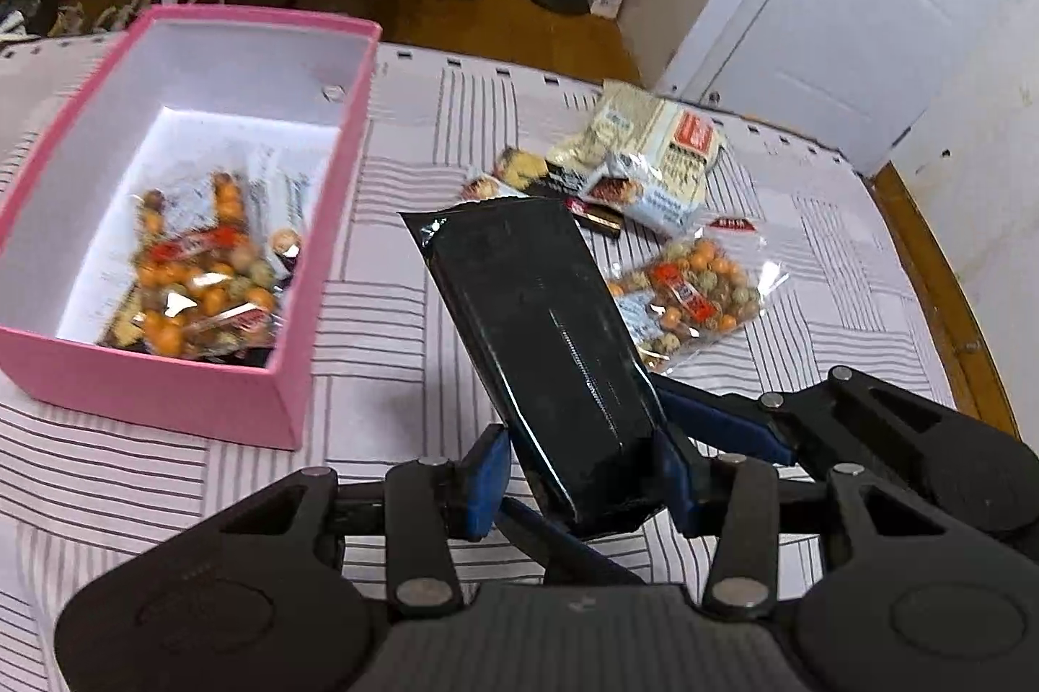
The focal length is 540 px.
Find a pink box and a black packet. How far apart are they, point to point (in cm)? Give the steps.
Pink box: at (237, 76), depth ≈ 34.8 cm
Black packet: at (549, 345), depth ≈ 16.1 cm
Gap across the image ≈ 34.1 cm
Depth gap = 34.8 - 16.1 = 18.7 cm
Total distance = sqrt(gap across the image^2 + depth gap^2) = sqrt(34.1^2 + 18.7^2) = 38.9 cm
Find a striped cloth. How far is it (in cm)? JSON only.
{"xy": [822, 222], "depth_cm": 59.7}
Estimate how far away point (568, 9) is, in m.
1.624
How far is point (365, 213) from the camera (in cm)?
38.1
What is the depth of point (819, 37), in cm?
132.3
